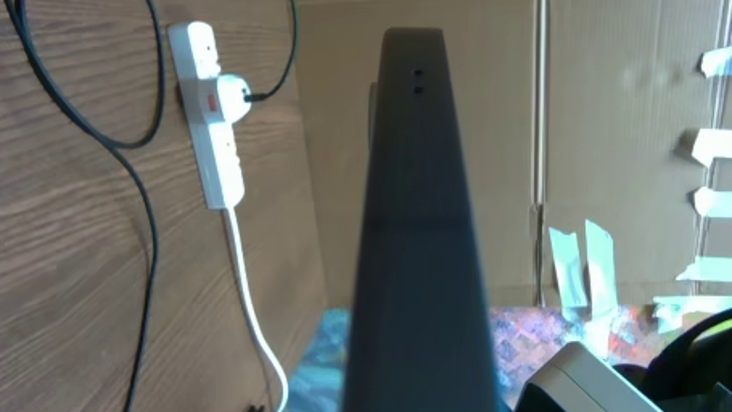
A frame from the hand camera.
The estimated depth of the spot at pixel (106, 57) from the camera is 0.485 m.
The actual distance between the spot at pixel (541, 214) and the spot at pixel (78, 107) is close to 0.766 m.
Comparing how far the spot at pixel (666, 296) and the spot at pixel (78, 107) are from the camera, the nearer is the spot at pixel (78, 107).
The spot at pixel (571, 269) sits 0.979 m from the camera.
